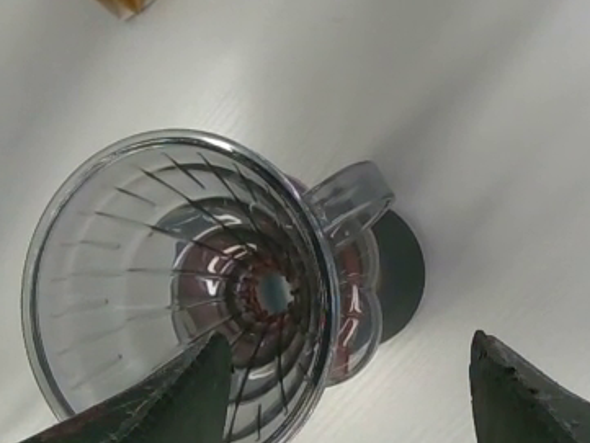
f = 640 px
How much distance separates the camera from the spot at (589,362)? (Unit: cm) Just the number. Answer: 33.5
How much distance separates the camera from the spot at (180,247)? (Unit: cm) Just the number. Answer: 23.8
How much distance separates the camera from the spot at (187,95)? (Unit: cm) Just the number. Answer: 43.1
